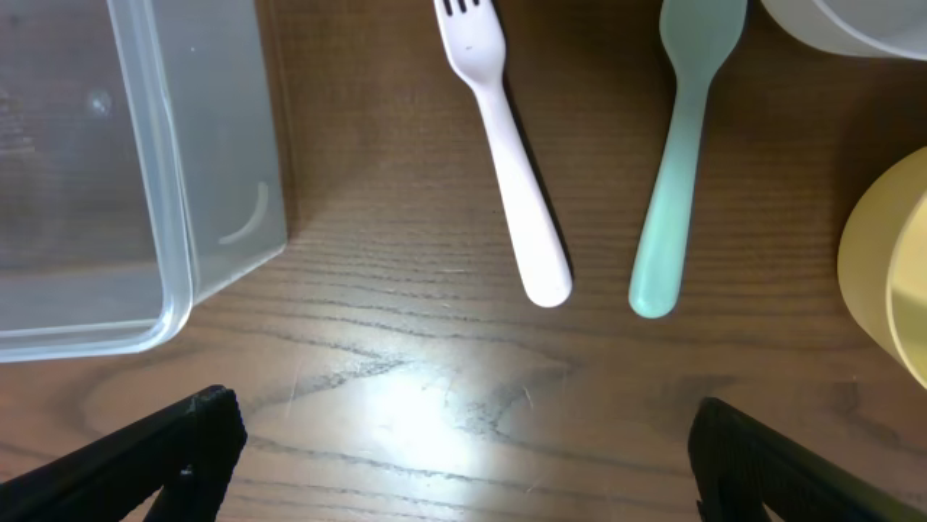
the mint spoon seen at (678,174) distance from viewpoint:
20.6 cm
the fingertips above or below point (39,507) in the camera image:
above
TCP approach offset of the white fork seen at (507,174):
13.7 cm
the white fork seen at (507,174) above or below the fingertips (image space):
above
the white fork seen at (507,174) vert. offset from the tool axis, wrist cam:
1.8 cm up
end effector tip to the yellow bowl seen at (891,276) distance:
17.8 cm
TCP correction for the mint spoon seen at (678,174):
9.5 cm right, then 1.9 cm up
